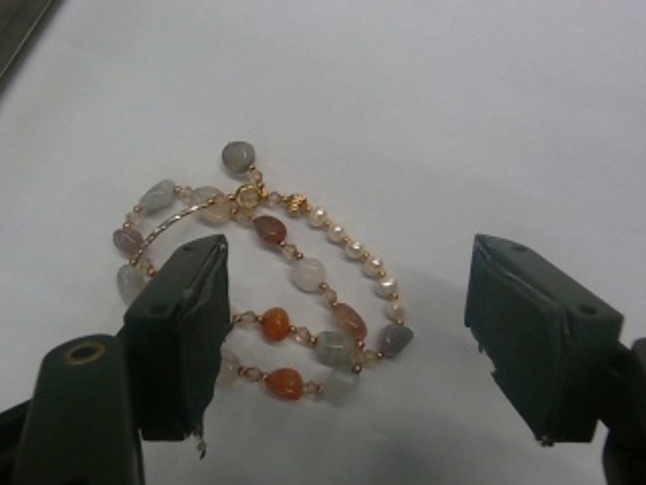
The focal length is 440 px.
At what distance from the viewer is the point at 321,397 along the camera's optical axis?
0.116 metres

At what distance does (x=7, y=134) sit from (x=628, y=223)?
19.1 cm

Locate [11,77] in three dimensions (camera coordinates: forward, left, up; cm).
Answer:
(13.8, 10.1, 5.3)

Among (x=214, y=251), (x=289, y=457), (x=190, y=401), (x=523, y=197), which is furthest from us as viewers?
(x=523, y=197)

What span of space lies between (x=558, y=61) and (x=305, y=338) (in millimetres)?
122

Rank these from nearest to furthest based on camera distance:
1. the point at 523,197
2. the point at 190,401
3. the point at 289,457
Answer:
the point at 190,401, the point at 289,457, the point at 523,197

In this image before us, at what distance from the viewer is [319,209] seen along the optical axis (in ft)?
0.410

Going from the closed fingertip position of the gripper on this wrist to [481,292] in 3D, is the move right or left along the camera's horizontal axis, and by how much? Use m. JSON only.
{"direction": "right", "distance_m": 0.027}

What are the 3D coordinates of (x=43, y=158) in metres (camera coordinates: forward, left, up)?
(0.131, 0.086, 0.026)

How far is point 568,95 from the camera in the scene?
14.2 centimetres

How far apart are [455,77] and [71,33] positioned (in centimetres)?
12.8

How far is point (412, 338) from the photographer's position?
0.396ft

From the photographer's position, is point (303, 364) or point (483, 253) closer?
point (483, 253)

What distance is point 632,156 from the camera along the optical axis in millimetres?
137

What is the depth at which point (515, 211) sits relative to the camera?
0.131m

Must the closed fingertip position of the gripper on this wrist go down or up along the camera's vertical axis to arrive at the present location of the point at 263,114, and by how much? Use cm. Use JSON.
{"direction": "up", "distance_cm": 4.7}

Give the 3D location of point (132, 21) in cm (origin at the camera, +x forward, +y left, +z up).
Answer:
(14.5, 6.4, 7.5)

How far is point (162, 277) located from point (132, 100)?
8.5cm

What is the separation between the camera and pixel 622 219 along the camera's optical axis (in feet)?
0.433

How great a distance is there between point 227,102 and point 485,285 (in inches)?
3.78

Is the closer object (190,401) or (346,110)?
(190,401)

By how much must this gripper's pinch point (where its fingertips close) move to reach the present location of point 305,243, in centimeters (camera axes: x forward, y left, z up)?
(1.3, 1.1, 0.6)

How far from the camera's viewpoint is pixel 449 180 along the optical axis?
0.133 meters

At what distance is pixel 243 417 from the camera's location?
0.115m

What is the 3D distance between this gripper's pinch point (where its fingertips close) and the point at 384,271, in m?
0.016

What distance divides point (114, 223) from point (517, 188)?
0.121 m

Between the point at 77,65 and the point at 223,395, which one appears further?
the point at 77,65
